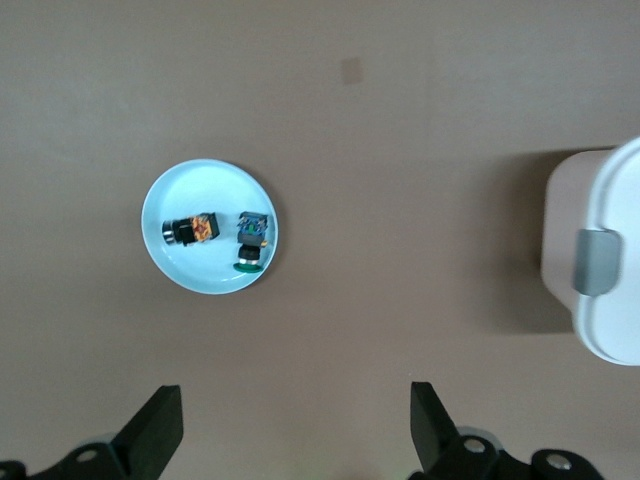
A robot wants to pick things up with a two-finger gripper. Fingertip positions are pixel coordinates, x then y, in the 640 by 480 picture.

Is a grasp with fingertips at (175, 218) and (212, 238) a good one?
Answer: No

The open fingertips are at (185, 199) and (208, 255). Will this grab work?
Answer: Yes

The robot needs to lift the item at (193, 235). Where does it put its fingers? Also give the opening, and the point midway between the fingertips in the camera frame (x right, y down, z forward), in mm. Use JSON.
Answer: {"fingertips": [[188, 208], [199, 248]], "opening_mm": 56, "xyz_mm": [-176, -22, 529]}

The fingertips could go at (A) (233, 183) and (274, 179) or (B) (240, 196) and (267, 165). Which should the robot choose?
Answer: B

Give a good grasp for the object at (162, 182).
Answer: [[231, 255], [255, 287]]

